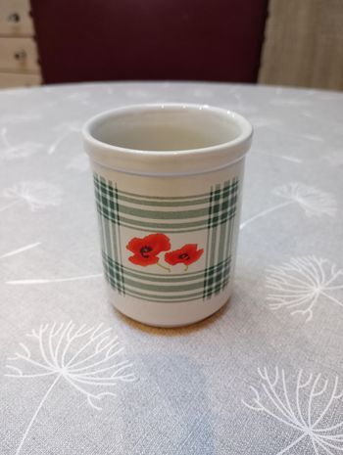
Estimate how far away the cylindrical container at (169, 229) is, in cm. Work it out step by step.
Edge pixels: (167, 103), (167, 327)
Actual span ≈ 12.8 cm
Span in pixels = 327 - 103 = 224 px
Focal length ≈ 370 px
Distance from the camera = focal length * actual span / span in pixels = 370 * 12.8 / 224 = 21.1 cm
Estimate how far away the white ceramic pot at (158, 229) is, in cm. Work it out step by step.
Edge pixels: (168, 104), (168, 327)
Actual span ≈ 12.8 cm
Span in pixels = 327 - 104 = 223 px
Distance from the camera = focal length * actual span / span in pixels = 370 * 12.8 / 223 = 21.2 cm
